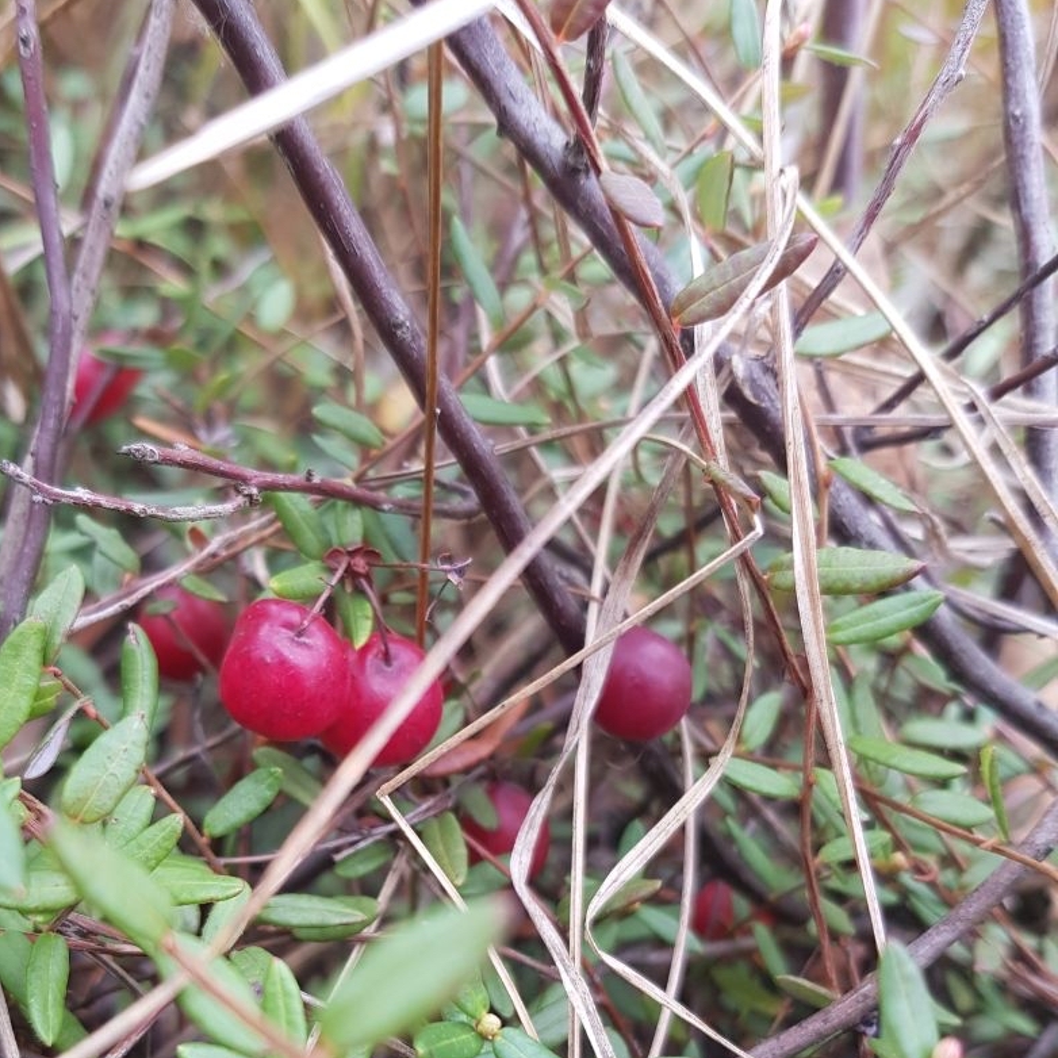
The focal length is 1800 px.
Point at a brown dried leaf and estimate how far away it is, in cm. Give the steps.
Position in the image: (736, 280)
Edges: (670, 314), (816, 237)
Size in pixels = √((816 − 670)² + (314 − 237)²) = 165 px
Physical size ≈ 1.7 cm
Distance from the camera = focal length × physical size ÷ size in pixels = 1800 × 1.7 ÷ 165 = 18.5 cm
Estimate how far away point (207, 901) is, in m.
0.179
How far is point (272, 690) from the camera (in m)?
0.194
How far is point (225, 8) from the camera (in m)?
0.189
